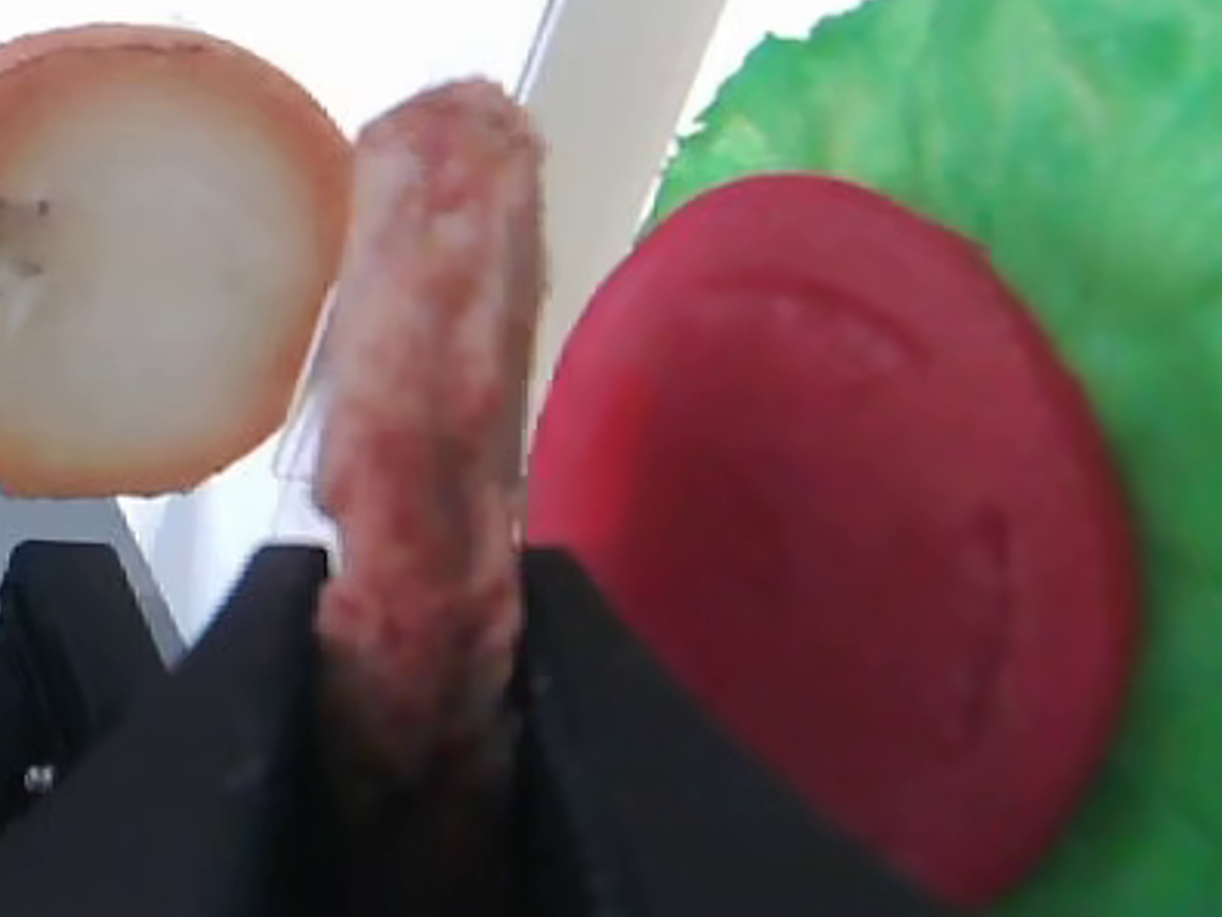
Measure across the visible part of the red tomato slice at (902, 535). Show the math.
True size ≈ 7.6 cm
Edges: (624, 266), (1109, 736)
Apparent size = √((1109 - 624)² + (736 - 266)²) = 675 px
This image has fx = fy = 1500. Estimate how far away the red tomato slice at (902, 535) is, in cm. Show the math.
Depth = focal length · true size / apparent size = 1500 · 7.6 / 675 = 16.9 cm
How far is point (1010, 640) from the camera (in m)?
0.142
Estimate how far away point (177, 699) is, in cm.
9.2
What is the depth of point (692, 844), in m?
0.075
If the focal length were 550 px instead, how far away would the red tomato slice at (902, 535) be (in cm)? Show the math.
Depth = focal length · true size / apparent size = 550 · 7.6 / 675 = 6.2 cm
